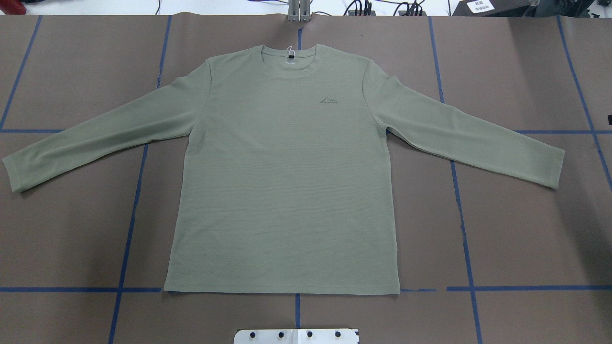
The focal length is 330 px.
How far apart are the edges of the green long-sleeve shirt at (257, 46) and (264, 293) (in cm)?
68.5
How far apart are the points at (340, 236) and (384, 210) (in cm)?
12.7
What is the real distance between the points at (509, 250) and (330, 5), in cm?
96.8
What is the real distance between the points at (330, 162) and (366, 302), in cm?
34.7
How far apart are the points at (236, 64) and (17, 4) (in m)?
0.832
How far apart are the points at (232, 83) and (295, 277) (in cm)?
55.6
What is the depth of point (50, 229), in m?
0.797
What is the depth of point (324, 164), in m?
0.867
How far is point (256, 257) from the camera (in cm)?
78.1
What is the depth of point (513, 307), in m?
0.755
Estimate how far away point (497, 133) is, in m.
0.900
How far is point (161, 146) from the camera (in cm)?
88.3
